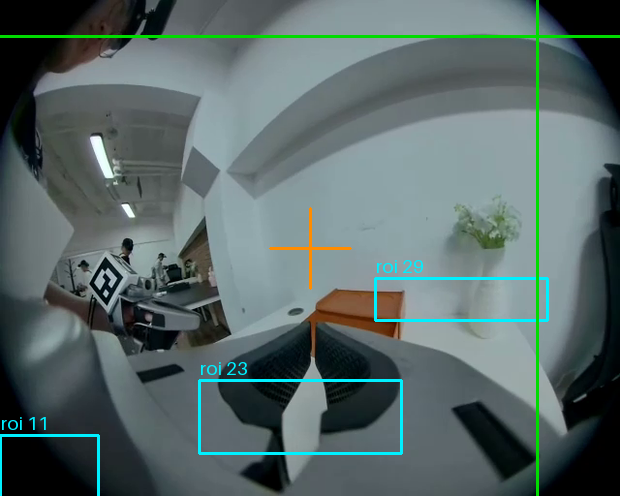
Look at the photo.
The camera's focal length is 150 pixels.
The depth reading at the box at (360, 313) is 15 inches.
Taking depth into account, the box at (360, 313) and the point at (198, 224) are 71 inches apart.
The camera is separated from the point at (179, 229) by 106 inches.
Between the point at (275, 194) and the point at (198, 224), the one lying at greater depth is the point at (198, 224).
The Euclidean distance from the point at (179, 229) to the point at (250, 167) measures 130 inches.
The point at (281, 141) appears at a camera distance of 23 inches.
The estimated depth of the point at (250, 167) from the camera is 28 inches.
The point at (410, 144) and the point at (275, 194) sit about 24 inches from each other.
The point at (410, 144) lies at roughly 13 inches from the camera.
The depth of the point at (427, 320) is 14 inches.
